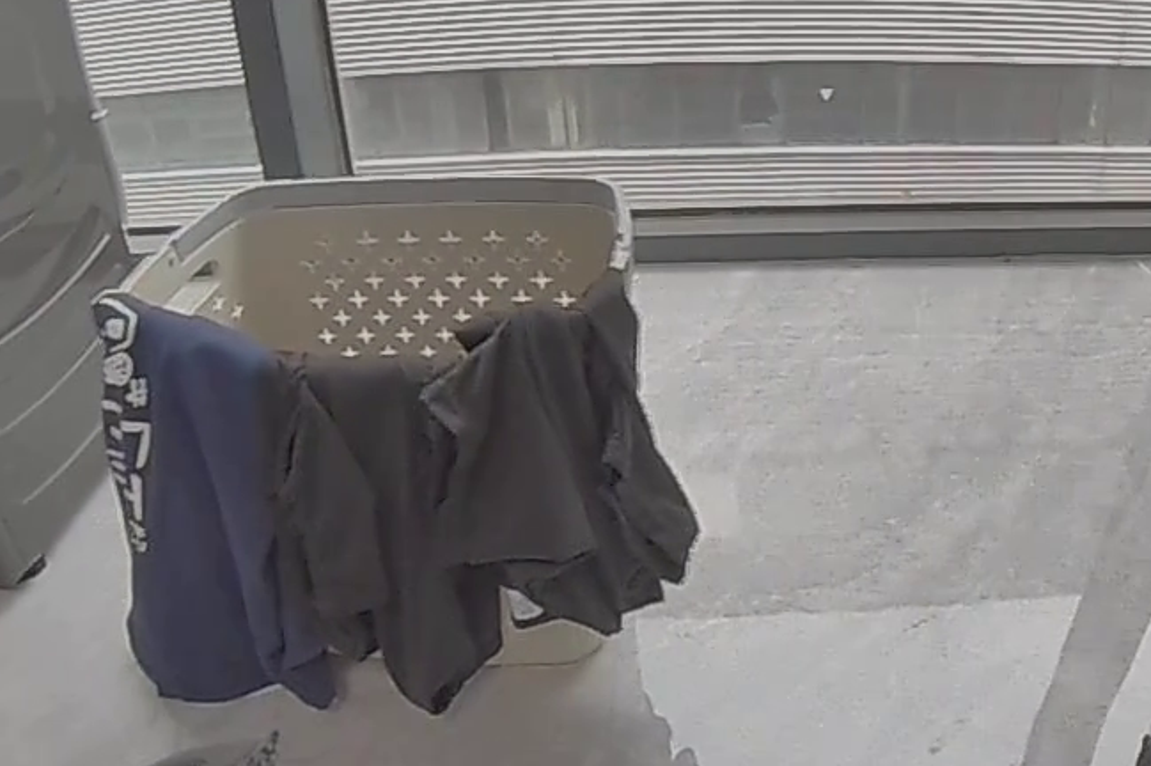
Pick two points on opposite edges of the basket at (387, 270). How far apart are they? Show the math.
Physical span ~ 41.2 cm
Endpoints: (128, 279), (628, 262)
Span in pixels = sqrt((628 - 128)**2 + (279 - 262)**2) = 500 px
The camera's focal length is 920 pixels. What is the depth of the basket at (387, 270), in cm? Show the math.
Depth = focal length * physical span / span in pixels = 920 * 41.2 / 500 = 75.8 cm
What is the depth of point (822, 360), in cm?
117.8
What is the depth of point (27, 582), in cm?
81.2
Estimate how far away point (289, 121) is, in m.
1.220
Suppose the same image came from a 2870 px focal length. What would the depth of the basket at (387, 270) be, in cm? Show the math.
Depth = focal length * physical span / span in pixels = 2870 * 41.2 / 500 = 236.5 cm
